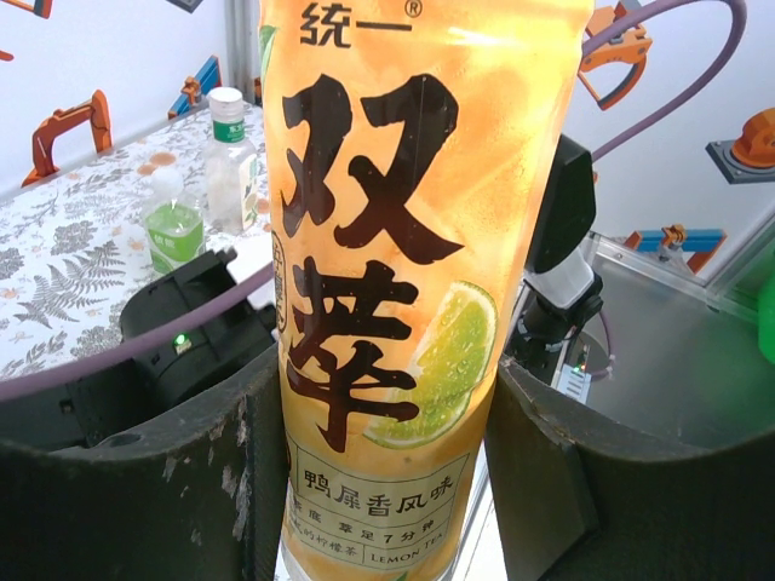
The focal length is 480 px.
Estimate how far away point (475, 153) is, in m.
0.07
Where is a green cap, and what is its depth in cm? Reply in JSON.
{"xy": [227, 108], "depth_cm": 57.9}
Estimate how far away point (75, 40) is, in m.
0.70
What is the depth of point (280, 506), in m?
0.12
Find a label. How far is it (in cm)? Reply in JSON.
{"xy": [388, 242], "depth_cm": 8.1}
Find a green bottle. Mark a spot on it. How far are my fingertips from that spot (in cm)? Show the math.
Where the fingertips would meet: pixel (386, 351), depth ~ 14.9 cm
Green bottle: pixel (176, 234), depth ~ 55.3 cm
Forward = object depth - fingertip depth = 55.3 - 14.9 = 40.4 cm
Right of the fingertips ~ -24.3 cm
Down from the fingertips ~ -8.6 cm
Straight-line distance = sqrt(forward**2 + right**2 + down**2) = sqrt(40.4**2 + (-24.3)**2 + (-8.6)**2) = 47.9 cm
